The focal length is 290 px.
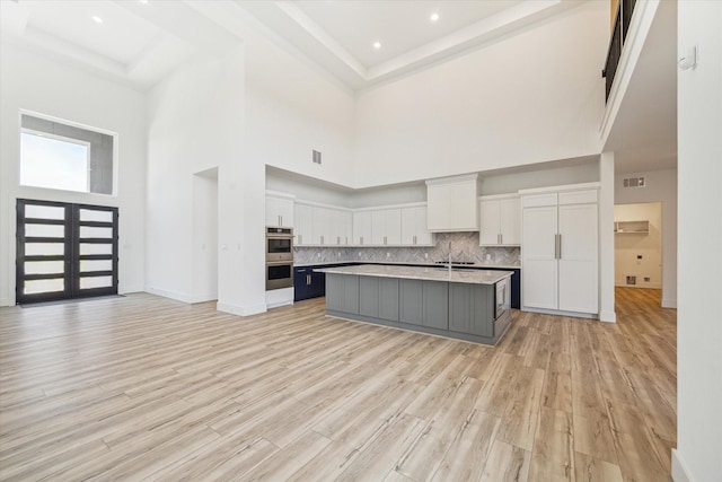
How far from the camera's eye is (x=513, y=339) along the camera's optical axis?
4.07 meters

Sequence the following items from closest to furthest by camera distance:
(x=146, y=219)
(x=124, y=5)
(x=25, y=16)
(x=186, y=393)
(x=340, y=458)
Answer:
(x=340, y=458) < (x=186, y=393) < (x=124, y=5) < (x=25, y=16) < (x=146, y=219)

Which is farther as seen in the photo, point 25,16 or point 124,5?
point 25,16

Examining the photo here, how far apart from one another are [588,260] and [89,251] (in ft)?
37.5

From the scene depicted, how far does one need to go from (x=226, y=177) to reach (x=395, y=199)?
457 cm

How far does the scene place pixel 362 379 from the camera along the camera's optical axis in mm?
2820

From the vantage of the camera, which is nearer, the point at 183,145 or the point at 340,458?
the point at 340,458

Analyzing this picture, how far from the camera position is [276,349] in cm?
366

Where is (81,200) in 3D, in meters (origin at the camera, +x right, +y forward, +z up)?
(-7.13, 7.38, 1.04)

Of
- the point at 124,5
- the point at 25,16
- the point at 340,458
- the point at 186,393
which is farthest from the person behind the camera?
the point at 25,16

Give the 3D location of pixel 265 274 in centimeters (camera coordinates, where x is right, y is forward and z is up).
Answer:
(-195, 592, -69)

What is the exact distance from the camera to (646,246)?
8.79 metres

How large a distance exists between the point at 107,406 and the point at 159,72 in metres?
8.55

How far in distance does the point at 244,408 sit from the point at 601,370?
3551 millimetres

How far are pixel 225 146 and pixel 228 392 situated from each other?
4.92 m

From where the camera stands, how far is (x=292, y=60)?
6457 mm

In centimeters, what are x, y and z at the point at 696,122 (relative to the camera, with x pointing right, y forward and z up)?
(165, 142, 58)

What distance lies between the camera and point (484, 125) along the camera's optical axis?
6.39 m

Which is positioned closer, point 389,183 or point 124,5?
point 124,5

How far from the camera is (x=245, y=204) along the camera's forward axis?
18.0ft

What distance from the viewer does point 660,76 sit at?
3.01m

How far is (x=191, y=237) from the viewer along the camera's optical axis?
6.73m

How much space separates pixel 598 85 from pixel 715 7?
202 inches
